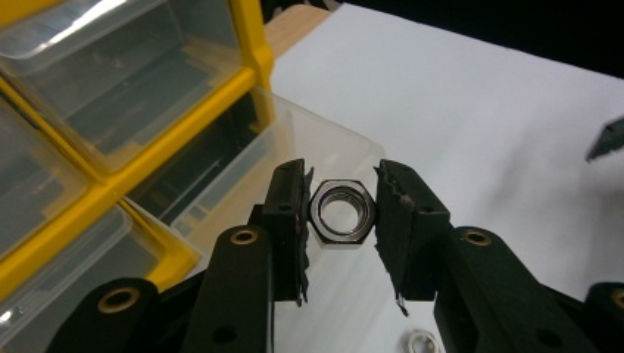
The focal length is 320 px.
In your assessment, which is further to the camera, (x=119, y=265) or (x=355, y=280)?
(x=355, y=280)

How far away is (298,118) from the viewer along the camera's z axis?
0.766 feet

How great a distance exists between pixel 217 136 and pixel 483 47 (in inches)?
14.55

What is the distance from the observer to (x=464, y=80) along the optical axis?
38.8cm

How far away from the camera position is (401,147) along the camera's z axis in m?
0.332

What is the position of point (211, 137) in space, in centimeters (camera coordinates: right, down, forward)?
(-8.9, -3.5, 28.3)

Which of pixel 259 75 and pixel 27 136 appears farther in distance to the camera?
pixel 259 75

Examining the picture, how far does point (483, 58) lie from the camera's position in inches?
16.17

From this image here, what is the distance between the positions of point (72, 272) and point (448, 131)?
33.9 cm

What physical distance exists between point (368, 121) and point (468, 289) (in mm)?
310

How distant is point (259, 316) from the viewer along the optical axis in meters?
0.051

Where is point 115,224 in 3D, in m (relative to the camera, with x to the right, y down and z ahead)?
(-0.113, 0.027, 0.182)

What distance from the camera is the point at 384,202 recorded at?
90 mm

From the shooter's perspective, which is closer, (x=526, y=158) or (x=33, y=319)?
(x=33, y=319)

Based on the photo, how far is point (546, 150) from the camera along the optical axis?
1.051ft

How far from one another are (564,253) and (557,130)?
14.6cm

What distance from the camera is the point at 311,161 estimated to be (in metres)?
0.263
